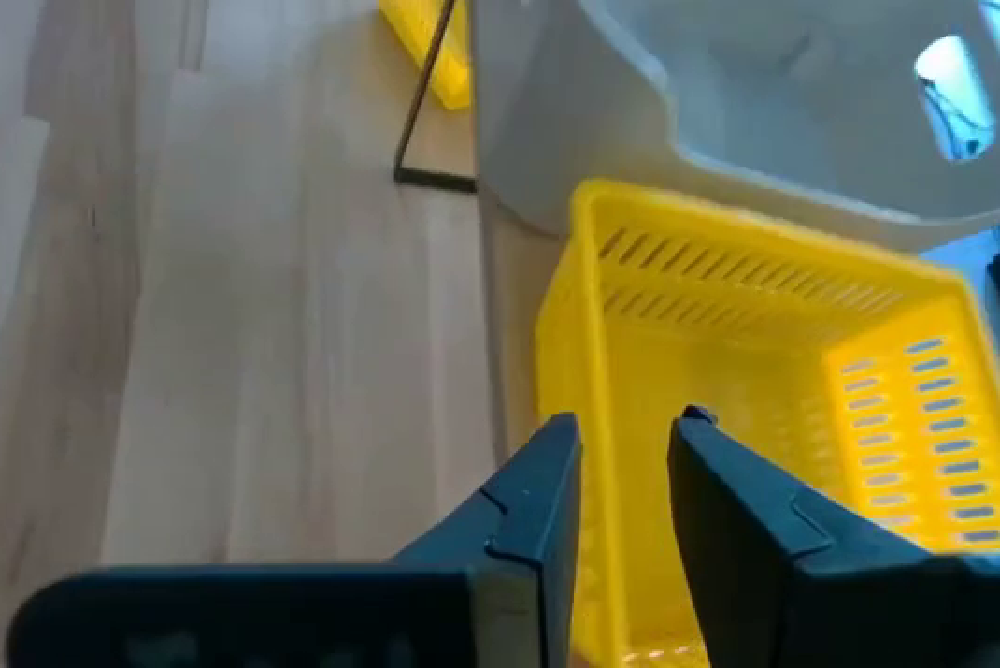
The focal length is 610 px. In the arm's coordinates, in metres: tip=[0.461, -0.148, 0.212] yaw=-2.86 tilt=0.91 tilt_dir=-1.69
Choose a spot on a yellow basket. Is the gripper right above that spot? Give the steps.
Yellow basket: at (728, 311)
Spot straight below the gripper: (384, 554)
Error right in the picture: about 0.075 m
Error up in the picture: about 0.069 m
Picture right, in the arm's axes = (cos(yaw), sin(yaw)) = (cos(-2.86), sin(-2.86)) = (-0.961, -0.278)
Picture up, in the arm's axes = (-sin(yaw), cos(yaw)) = (0.278, -0.961)
Move = error right * picture right + error up * picture up = 0.075 * (-0.961, -0.278) + 0.069 * (0.278, -0.961) = (-0.053, -0.087) m
Target = tip + move = (0.461, -0.148) + (-0.053, -0.087) = (0.408, -0.235) m
Distance to move = sqrt((-0.053)^2 + (-0.087)^2) = 0.102 m
Lined up (within 0.02 m)? 0.102 >= 0.02, so no
